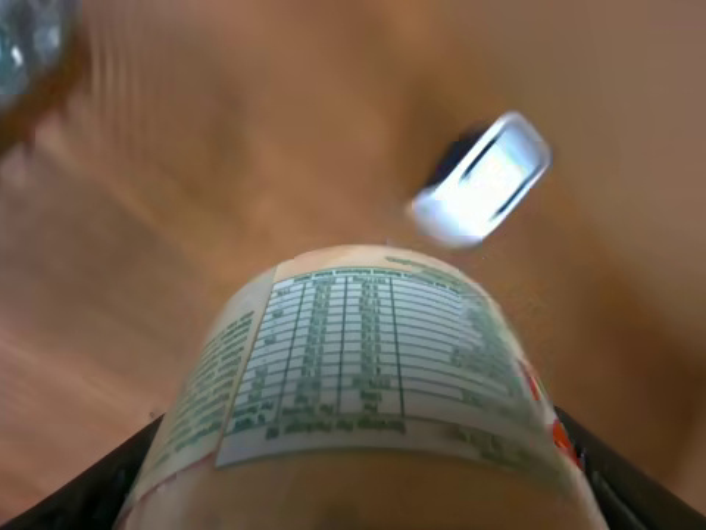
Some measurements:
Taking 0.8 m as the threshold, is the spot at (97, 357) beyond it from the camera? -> No
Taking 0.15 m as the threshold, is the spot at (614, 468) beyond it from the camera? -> No
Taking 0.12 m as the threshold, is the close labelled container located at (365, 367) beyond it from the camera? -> No
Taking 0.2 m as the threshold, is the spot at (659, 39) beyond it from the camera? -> Yes
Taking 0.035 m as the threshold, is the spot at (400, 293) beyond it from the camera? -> Yes
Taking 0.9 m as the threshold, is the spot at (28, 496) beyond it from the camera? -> No
